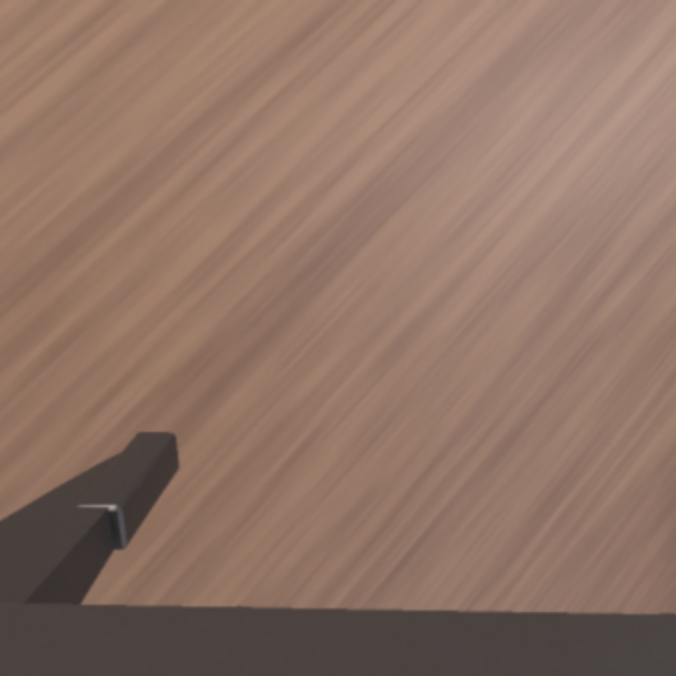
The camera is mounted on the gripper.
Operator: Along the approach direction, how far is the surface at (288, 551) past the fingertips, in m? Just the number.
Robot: 0.056
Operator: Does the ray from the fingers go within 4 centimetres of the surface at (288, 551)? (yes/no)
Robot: no
